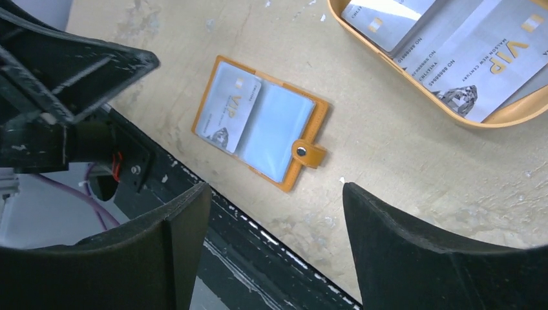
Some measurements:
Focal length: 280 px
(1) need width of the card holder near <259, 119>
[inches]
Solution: approx. 4 in
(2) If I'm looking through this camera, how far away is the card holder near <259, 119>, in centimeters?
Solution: approx. 31 cm
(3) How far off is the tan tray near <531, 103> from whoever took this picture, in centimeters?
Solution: approx. 20 cm
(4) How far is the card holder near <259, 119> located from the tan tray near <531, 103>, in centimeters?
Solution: approx. 23 cm
